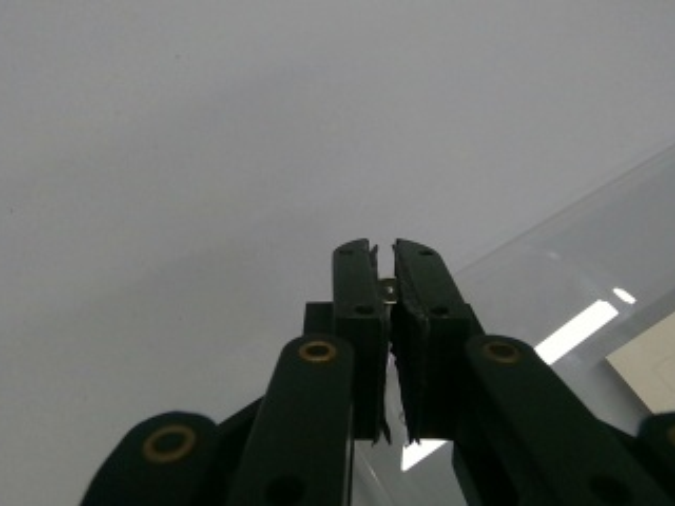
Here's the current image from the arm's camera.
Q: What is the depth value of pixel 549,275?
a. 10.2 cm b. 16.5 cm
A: b.
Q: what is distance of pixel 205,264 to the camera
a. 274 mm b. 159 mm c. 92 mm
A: b.
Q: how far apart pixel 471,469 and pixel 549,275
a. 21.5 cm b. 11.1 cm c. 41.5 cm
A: b.
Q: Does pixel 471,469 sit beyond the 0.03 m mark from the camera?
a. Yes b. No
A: a.
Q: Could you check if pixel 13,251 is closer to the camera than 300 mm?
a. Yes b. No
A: a.
